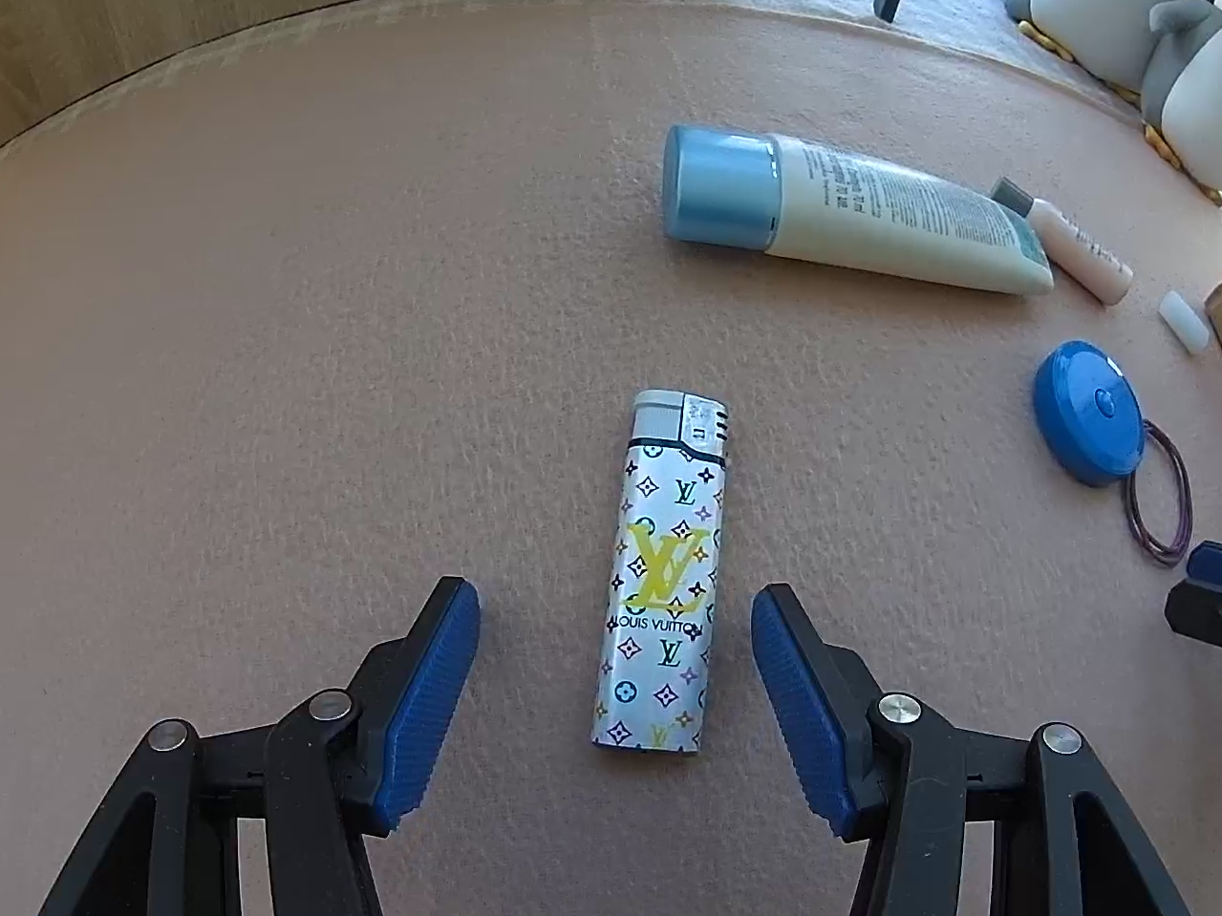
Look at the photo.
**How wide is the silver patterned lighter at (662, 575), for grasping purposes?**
~0.023 m.

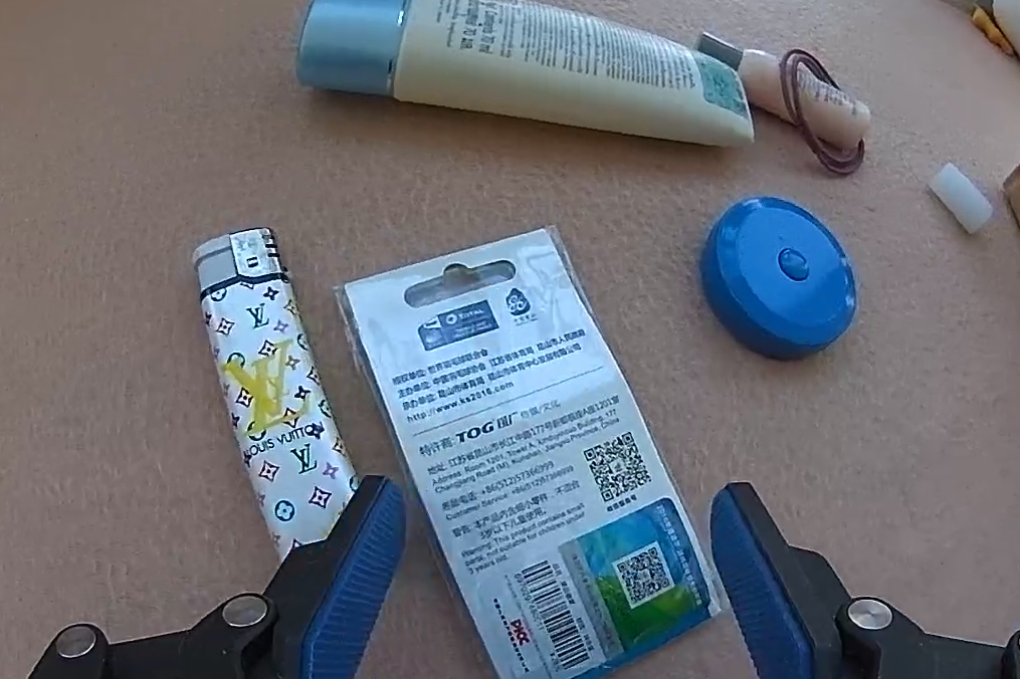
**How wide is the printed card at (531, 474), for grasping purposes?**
~0.056 m.

